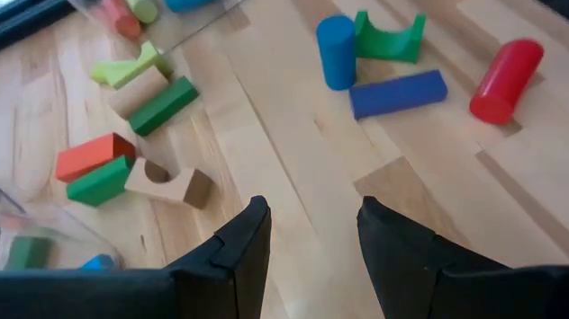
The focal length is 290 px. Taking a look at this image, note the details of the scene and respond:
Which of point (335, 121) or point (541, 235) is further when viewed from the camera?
point (335, 121)

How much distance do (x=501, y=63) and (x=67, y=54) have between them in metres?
0.50

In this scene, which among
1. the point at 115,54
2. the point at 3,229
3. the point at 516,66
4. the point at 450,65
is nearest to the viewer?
the point at 516,66

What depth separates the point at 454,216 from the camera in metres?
0.20

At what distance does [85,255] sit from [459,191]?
31.5 cm

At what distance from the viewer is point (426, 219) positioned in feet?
0.68

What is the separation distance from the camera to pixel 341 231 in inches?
8.55

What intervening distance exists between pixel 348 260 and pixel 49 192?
1.004 feet

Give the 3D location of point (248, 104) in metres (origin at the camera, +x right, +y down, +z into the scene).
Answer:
(-0.035, -0.054, 0.288)

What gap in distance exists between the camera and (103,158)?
0.26 meters

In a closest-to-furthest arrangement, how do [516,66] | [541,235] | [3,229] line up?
[541,235] < [516,66] < [3,229]

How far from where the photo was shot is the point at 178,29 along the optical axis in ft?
1.19

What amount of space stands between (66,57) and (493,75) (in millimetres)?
495

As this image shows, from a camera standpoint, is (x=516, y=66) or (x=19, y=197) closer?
(x=516, y=66)

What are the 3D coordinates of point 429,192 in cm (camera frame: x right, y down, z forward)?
(10.7, 2.5, 21.4)

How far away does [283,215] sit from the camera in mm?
233

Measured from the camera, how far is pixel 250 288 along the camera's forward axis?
71mm

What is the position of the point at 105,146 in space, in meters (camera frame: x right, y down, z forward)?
(-0.165, -0.012, 0.269)

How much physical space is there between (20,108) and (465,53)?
20.18 inches

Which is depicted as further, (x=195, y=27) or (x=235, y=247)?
(x=195, y=27)

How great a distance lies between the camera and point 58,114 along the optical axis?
1.147 ft

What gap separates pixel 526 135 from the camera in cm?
21.5

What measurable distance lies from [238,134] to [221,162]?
3.1cm
